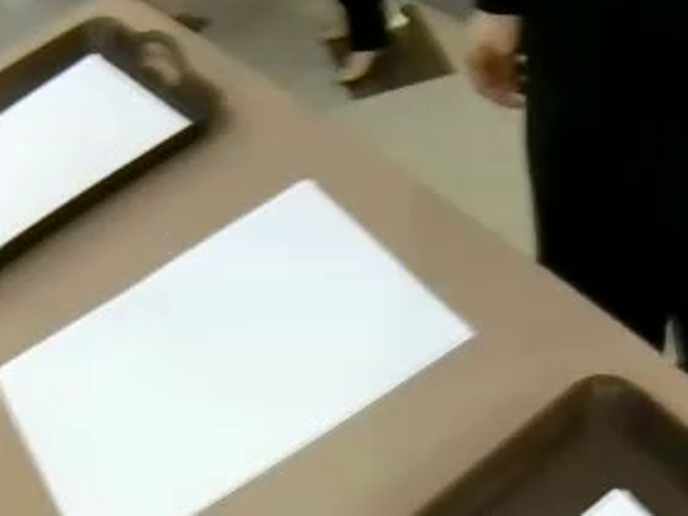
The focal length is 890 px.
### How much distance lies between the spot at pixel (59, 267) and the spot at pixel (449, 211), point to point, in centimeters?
32.3

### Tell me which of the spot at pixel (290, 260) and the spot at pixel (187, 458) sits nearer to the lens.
spot at pixel (187, 458)

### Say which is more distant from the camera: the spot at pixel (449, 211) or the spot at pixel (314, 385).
spot at pixel (449, 211)

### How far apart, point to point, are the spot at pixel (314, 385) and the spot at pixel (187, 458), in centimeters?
9.7

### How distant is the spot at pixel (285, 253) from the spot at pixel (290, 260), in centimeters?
0.9

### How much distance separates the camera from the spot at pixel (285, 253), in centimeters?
67.3

